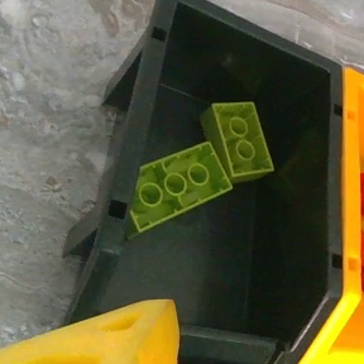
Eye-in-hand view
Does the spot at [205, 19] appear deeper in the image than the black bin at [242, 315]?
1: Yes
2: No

2: No

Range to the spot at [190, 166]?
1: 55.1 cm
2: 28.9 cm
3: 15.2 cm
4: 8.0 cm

2: 28.9 cm

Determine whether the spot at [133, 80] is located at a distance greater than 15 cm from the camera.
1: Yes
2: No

1: Yes

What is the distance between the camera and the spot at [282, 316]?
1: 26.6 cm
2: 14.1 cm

1: 26.6 cm

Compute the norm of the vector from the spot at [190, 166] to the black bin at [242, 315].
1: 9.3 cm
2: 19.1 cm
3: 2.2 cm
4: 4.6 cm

1: 9.3 cm

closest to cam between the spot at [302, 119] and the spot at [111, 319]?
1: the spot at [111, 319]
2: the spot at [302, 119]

1: the spot at [111, 319]

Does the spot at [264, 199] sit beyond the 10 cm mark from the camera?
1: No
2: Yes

2: Yes

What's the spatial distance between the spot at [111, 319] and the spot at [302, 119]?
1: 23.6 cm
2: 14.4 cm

1: 23.6 cm

